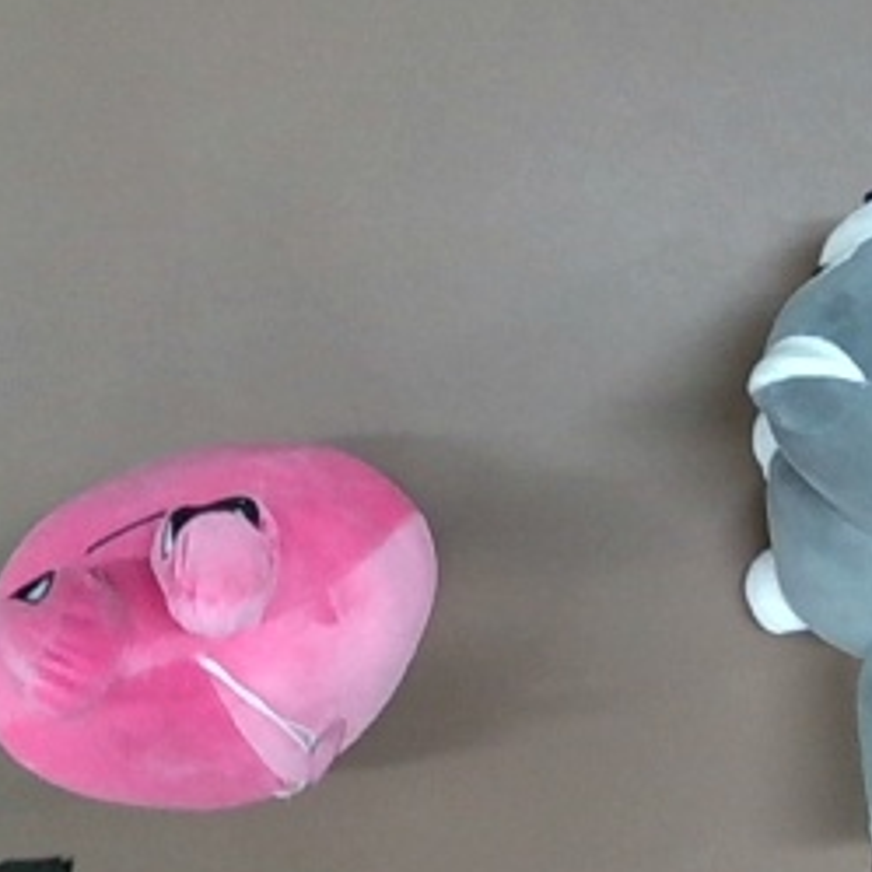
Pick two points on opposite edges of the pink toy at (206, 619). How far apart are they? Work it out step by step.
Physical size: about 14.2 cm
Edges: (206, 450), (206, 807)
Apparent size = 807 - 450 = 357 px
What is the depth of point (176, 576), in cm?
45.6
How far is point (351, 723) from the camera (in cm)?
55.2
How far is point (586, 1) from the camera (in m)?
0.628
